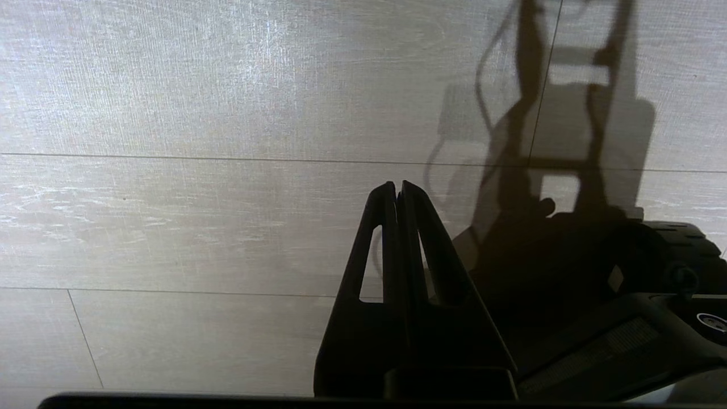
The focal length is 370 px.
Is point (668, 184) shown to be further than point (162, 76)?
Yes

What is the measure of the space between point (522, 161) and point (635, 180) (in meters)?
0.142

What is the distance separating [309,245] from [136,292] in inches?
10.51

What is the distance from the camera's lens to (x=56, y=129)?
0.430m

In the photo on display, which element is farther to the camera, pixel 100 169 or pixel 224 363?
pixel 224 363

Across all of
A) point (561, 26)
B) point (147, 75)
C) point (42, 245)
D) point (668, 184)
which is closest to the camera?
point (561, 26)

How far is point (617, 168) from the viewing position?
43.7cm

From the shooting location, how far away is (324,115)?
417 millimetres

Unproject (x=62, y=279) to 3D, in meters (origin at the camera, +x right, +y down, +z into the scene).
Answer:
(-0.427, 0.099, 0.519)

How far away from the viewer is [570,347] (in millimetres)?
309

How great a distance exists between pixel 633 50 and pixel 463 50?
0.177 metres

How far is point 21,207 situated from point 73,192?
78mm

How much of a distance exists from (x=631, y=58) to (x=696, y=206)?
0.214 m

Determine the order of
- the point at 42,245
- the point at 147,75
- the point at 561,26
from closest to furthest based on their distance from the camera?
the point at 561,26, the point at 147,75, the point at 42,245

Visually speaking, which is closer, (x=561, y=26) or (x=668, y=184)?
(x=561, y=26)

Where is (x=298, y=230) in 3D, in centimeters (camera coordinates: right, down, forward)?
(-8.4, 2.8, 47.8)

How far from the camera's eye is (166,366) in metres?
0.584

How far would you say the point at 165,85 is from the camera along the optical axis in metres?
0.407

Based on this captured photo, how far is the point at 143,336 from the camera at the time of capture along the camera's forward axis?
1.835 feet

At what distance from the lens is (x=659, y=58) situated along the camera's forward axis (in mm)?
386

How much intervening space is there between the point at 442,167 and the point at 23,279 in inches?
23.63

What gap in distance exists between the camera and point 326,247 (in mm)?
487

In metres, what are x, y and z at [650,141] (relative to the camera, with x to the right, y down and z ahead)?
(0.330, -0.078, 0.423)
